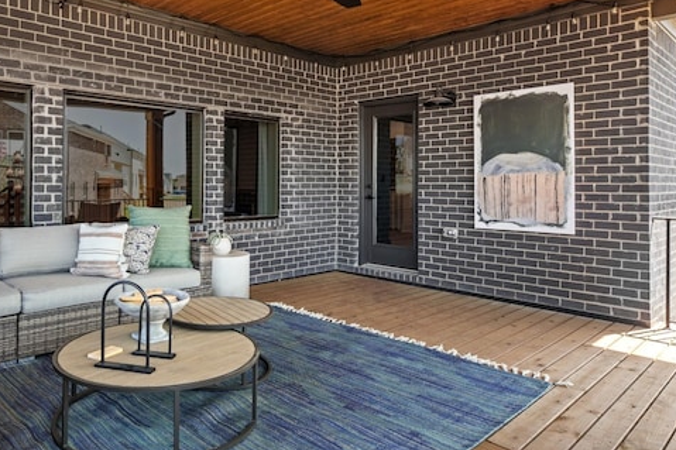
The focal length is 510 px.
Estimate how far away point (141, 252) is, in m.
4.043
